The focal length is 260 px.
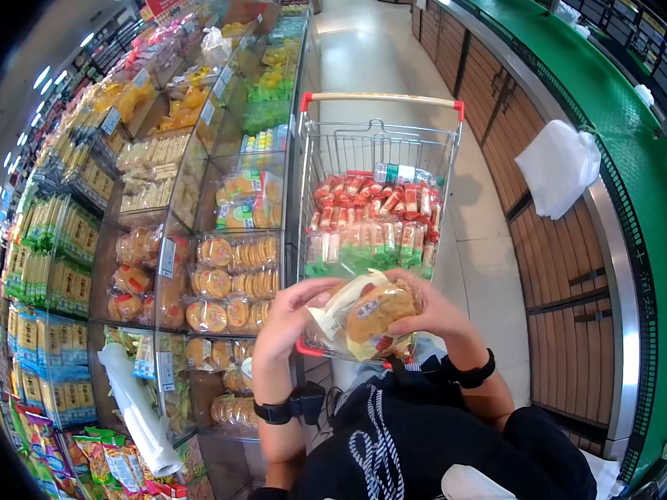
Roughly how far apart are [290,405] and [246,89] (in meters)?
1.387

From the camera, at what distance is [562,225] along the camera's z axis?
32.20 inches

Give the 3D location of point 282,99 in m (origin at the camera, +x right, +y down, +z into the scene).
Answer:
(-0.252, -0.709, 1.049)

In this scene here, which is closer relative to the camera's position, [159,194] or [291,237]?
[159,194]

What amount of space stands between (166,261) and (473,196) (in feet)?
5.497

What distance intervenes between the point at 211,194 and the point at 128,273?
40.8 centimetres

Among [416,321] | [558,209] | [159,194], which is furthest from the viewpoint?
[558,209]

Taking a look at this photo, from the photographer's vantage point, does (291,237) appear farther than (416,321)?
Yes

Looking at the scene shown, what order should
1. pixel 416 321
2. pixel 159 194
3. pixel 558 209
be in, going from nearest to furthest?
pixel 416 321 < pixel 159 194 < pixel 558 209

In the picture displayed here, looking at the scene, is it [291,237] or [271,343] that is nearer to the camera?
[271,343]

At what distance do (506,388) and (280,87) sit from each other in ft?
4.654

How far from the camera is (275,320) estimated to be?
0.944ft

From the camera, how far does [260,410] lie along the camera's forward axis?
28.9 cm

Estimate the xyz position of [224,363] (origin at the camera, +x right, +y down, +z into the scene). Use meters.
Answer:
(-0.338, 0.341, 0.675)

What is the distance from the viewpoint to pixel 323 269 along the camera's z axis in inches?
29.05

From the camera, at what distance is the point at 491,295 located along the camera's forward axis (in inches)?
54.44

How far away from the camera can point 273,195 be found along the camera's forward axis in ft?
2.884

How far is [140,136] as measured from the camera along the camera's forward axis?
2.342 ft

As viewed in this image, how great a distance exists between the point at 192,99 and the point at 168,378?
912 millimetres

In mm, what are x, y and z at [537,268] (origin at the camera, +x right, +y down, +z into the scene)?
(1096, 97, 1062)

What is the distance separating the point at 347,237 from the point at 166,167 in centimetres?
60.3

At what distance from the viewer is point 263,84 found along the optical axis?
114.1 cm

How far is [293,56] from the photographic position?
47.50 inches
